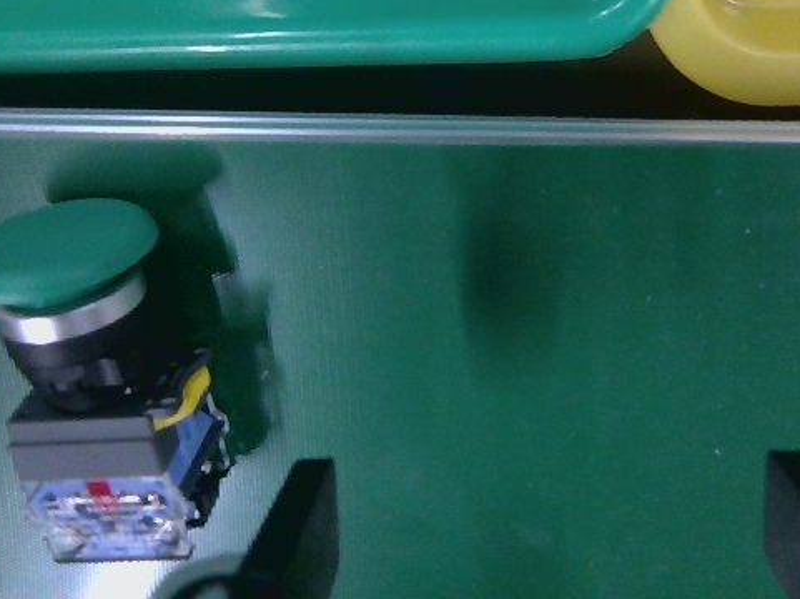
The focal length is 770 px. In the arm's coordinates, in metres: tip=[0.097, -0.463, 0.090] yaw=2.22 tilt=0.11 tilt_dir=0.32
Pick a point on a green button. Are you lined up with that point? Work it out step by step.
Green button: at (50, 257)
Where the gripper would land: (542, 420)
Gap right in the picture: about -0.101 m
Gap up in the picture: about 0.048 m
Picture right, in the arm's axes = (cos(yaw), sin(yaw)) = (cos(2.22), sin(2.22)) = (-0.605, 0.797)
Picture up, in the arm's axes = (-sin(yaw), cos(yaw)) = (-0.797, -0.605)
Move = gap right * picture right + gap up * picture up = -0.101 * (-0.605, 0.797) + 0.048 * (-0.797, -0.605) = (0.023, -0.110) m
Goal = tip + move = (0.097, -0.463) + (0.023, -0.110) = (0.120, -0.573) m
Distance to move = sqrt(0.023^2 + (-0.110)^2) = 0.112 m
Lined up (within 0.02 m)? 0.112 >= 0.02, so no
